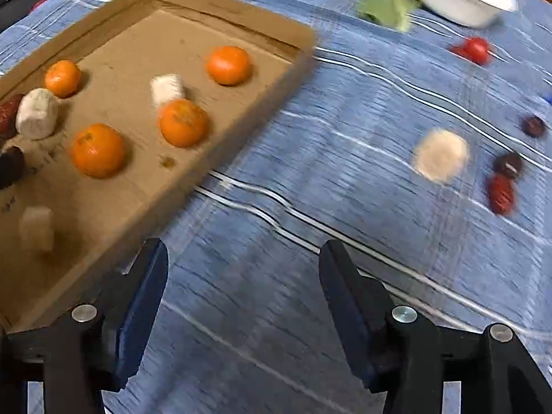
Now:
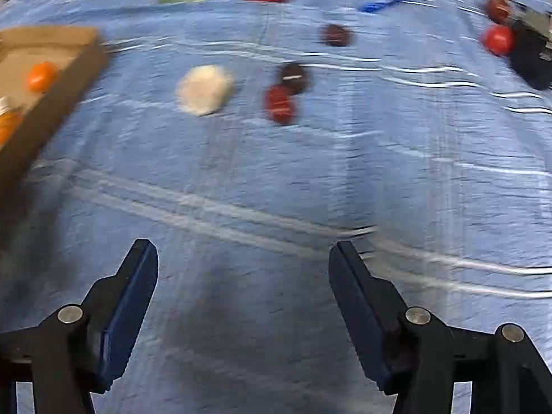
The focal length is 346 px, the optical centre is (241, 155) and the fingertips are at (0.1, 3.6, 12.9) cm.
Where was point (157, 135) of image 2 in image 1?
[384, 192]
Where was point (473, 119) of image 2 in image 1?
out of view
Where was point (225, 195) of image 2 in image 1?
[453, 282]
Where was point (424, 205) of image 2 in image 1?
out of view
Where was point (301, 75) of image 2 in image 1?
[517, 167]
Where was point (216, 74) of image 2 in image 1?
[459, 146]
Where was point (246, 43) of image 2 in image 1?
[458, 106]
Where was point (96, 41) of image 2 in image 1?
[310, 45]
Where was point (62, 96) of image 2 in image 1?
[268, 103]
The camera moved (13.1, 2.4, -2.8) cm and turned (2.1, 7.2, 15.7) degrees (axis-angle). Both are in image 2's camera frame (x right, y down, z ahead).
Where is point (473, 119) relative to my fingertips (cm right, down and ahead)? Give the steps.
In image 1: out of view, so can't triangulate
Estimated depth ≈ 21.6 cm
Right of the camera ≈ 17.4 cm
Down from the camera ≈ -2.7 cm
From the fingertips = (right, down, depth) − fingertips = (17.4, -2.7, 21.6) − (0.1, 3.6, 12.9) = (17.3, -6.3, 8.7) cm
Between the fingers? no
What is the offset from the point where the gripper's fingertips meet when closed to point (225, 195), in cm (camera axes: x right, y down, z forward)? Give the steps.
In image 1: (453, 282)
Lens distortion: too large to triangulate
Estimated depth ≈ 20.9 cm
Right of the camera = (x − centre x) × depth ÷ focal length = (225 − 241) × 20.9 ÷ 346 = -1.0 cm
Down from the camera = (y − centre y) × depth ÷ focal length = (195 − 155) × 20.9 ÷ 346 = 2.4 cm
From the fingertips = (right, down, depth) − fingertips = (-1.0, 2.4, 20.9) − (0.1, 3.6, 12.9) = (-1.1, -1.2, 8.0) cm
Between the fingers? no
